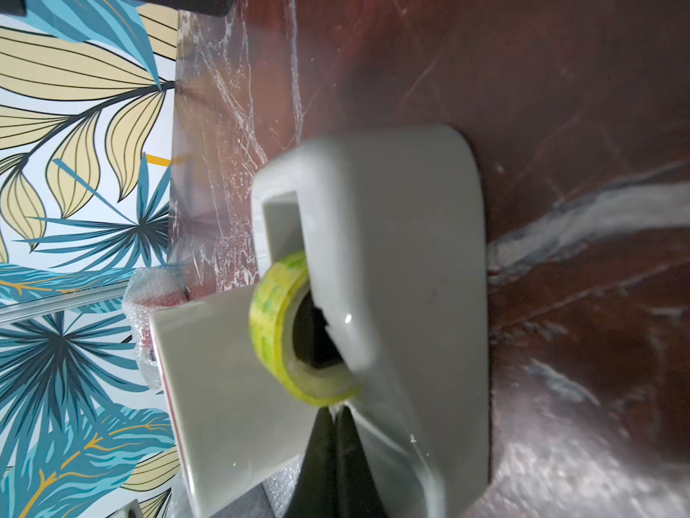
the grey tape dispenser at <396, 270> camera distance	6.8 cm
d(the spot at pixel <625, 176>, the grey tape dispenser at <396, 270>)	5.0 cm
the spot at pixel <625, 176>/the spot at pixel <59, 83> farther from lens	The spot at pixel <59, 83>
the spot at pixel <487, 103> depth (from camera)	8.0 cm
